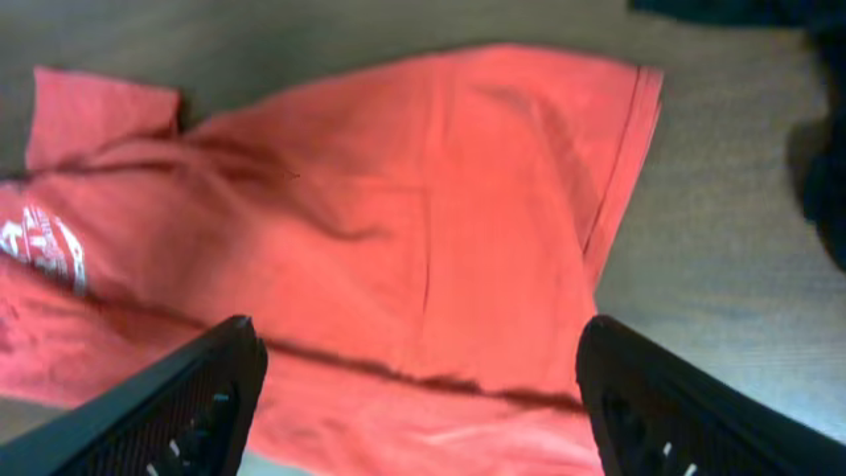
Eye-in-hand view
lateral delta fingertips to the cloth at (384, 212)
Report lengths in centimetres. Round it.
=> Left 3cm
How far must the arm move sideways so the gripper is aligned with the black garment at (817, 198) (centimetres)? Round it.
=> Right 23cm
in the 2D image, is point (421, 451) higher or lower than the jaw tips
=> Lower
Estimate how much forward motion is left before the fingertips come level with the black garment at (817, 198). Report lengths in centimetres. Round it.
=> Approx. 16cm
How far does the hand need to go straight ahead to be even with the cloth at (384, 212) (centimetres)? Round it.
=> Approx. 24cm
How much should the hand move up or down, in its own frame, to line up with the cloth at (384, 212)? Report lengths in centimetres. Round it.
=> Down 5cm
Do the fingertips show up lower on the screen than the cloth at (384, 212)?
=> Yes
